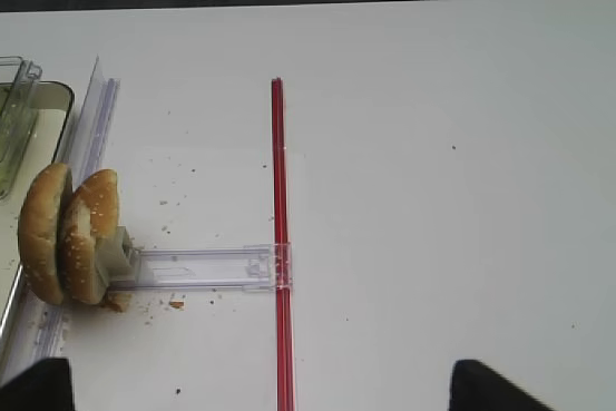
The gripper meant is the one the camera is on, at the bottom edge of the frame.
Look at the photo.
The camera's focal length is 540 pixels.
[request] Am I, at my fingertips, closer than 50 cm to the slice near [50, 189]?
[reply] Yes.
